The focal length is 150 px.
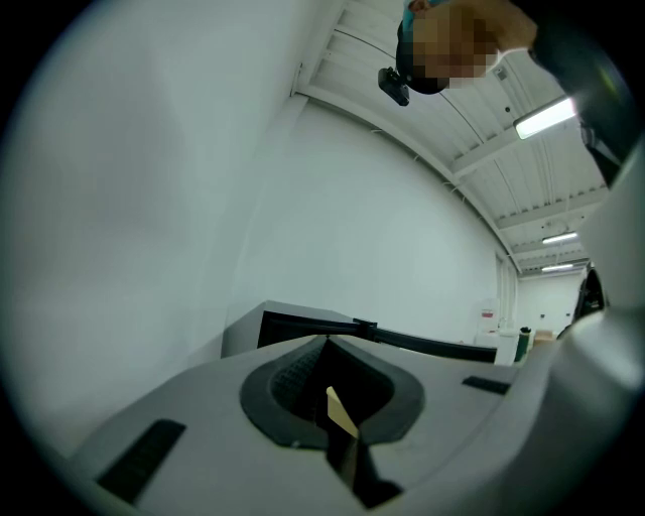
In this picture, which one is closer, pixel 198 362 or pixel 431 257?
pixel 198 362

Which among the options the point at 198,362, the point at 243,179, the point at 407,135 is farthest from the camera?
the point at 407,135

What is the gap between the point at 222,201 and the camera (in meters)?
0.635

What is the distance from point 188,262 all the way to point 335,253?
28.33 inches

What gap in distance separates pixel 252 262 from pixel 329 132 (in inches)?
45.62

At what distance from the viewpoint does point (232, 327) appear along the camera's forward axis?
2.069 ft

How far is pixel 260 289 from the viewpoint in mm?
715

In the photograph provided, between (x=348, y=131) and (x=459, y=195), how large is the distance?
1.755 metres

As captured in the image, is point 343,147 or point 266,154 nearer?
point 266,154

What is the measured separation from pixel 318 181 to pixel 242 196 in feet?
1.570

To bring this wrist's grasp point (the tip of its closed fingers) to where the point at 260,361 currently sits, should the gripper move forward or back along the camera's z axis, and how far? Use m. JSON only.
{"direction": "back", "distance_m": 0.042}

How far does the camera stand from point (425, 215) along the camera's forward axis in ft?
4.104

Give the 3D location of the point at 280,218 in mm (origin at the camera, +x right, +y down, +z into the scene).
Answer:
(-235, -218, 804)

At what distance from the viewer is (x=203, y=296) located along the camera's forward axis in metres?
0.581

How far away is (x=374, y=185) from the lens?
1080 millimetres

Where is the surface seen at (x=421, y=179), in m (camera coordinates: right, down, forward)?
(1.026, -0.816, 1.325)

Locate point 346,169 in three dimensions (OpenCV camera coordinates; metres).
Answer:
(0.166, -0.644, 1.014)

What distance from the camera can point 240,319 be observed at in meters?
0.651

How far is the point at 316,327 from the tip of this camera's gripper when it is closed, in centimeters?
38.6

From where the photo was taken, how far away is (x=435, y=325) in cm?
114.2

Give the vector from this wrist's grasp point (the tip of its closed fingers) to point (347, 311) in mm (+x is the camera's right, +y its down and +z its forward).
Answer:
(132, 268, 756)

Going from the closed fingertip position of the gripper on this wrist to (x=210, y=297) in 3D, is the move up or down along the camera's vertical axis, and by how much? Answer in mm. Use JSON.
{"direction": "down", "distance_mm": 130}

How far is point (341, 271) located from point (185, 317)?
804 mm

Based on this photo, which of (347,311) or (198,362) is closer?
(198,362)

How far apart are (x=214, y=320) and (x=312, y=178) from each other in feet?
3.173

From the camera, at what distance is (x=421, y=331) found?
107.2cm

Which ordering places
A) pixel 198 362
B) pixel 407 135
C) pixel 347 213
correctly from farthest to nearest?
pixel 407 135
pixel 347 213
pixel 198 362
